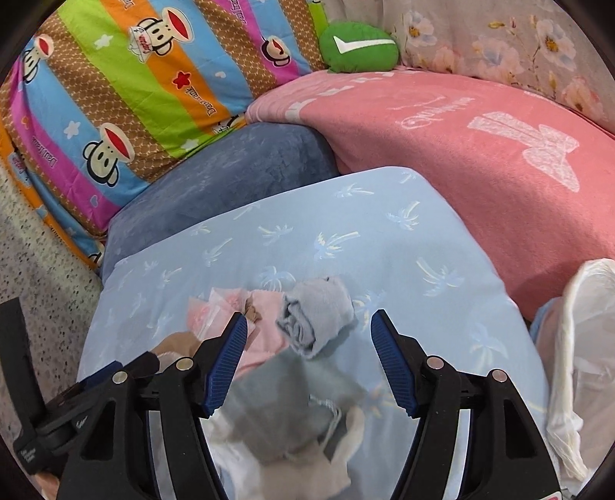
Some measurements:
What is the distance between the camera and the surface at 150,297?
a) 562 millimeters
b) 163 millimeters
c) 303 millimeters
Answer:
c)
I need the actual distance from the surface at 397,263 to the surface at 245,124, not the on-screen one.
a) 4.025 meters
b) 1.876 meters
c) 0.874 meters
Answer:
c)
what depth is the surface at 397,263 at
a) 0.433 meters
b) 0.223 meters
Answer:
b)
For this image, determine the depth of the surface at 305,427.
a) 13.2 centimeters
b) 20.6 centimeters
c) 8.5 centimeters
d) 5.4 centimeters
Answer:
a)
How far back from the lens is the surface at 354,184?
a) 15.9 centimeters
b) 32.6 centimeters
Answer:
b)
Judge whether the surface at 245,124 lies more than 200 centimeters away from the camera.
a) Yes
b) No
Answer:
b)
